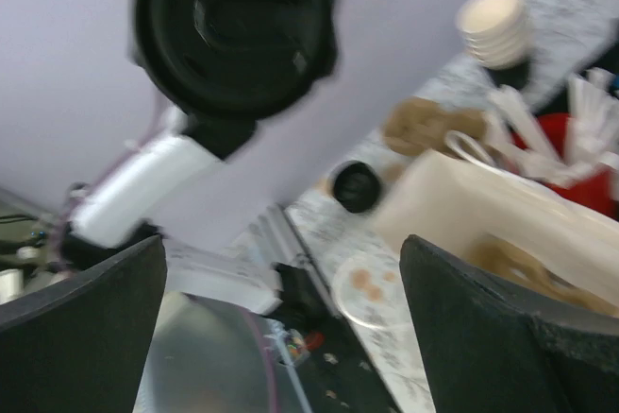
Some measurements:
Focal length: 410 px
Along the approach axis only, how far from the fingertips to the glossy black lid at (235,29)?
Answer:
Moving straight along its axis, the tool tip reaches the level of the glossy black lid at (235,29) after 7.9 cm.
How far left or right should I steer the arm to line up with the glossy black lid at (235,29)?
Answer:
The lateral move that lines the hand up with the glossy black lid at (235,29) is 2.0 cm to the left.
